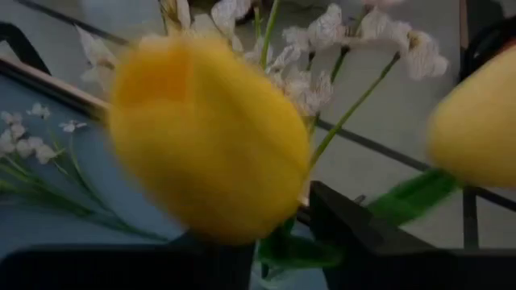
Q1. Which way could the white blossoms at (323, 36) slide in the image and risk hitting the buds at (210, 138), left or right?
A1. left

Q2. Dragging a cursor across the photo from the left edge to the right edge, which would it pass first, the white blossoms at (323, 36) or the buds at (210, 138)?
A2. the buds

